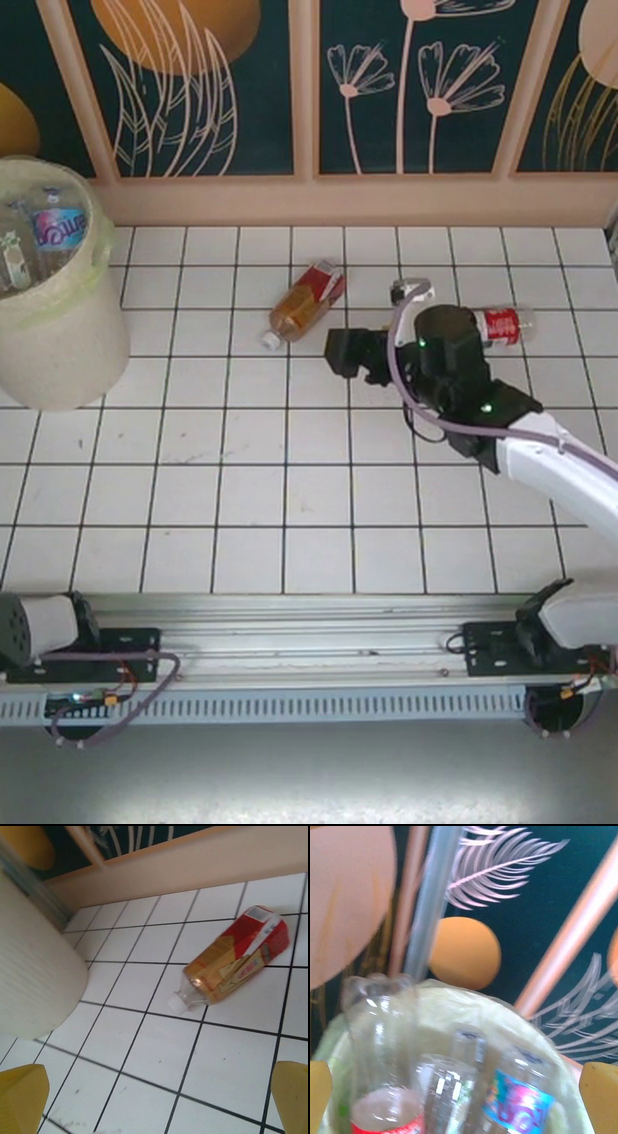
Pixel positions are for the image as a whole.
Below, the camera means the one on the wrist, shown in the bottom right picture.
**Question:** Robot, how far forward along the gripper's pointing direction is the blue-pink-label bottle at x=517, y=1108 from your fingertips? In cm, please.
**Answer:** 11.0

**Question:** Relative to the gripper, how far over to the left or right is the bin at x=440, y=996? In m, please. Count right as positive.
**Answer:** -0.018

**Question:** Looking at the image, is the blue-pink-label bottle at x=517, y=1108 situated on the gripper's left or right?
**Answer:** right

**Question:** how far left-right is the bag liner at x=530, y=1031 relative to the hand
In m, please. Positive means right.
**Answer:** 0.100

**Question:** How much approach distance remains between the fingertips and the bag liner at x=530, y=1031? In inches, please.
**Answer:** 7.9

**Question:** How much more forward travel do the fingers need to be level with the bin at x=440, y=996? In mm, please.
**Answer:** 229

